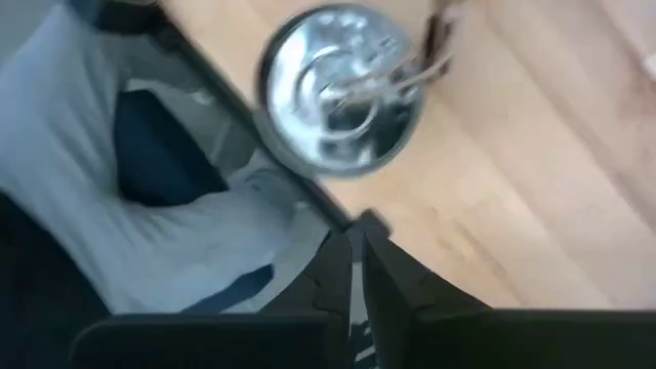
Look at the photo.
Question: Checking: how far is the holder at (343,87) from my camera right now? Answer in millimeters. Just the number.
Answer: 141

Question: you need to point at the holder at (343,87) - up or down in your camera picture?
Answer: up

